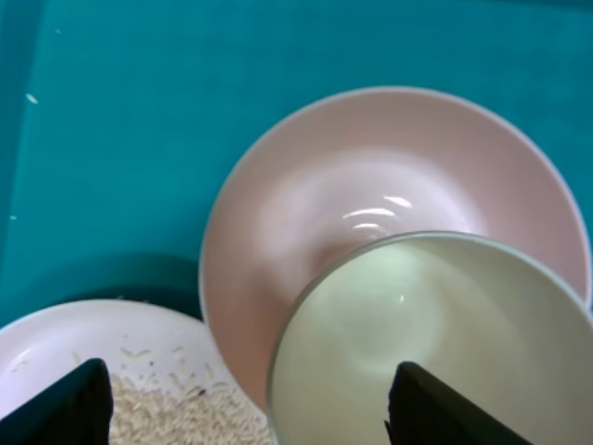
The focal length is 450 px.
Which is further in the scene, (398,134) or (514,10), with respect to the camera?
(514,10)

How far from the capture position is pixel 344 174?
0.17 metres

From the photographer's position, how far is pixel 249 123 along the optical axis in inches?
7.58

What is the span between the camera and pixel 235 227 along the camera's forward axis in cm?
15.2

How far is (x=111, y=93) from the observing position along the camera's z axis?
0.19 m

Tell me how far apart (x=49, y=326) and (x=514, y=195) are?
0.19 m

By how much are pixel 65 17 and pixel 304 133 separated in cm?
13.3

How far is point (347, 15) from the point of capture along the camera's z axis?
0.629ft

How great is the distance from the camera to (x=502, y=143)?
0.476 ft

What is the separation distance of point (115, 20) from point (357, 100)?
123mm

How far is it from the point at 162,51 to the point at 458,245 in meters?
0.15

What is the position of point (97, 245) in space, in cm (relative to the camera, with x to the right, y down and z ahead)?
(-9.0, 1.0, 19.3)

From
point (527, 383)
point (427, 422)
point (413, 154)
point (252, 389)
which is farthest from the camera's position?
point (413, 154)

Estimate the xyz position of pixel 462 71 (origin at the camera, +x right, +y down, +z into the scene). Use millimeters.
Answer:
(67, -62, 191)

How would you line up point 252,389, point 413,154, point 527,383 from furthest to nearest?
point 413,154 > point 252,389 > point 527,383

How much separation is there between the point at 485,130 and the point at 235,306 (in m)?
0.10

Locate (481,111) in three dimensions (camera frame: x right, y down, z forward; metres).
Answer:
(0.055, -0.033, 0.141)

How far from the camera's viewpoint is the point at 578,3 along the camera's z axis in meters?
0.19

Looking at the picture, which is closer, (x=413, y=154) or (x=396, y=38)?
(x=413, y=154)

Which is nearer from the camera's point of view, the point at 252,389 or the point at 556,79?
the point at 252,389

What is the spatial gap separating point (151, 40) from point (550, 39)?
0.545 feet

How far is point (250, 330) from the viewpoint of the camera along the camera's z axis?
6.12 inches

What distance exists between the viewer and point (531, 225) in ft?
0.50
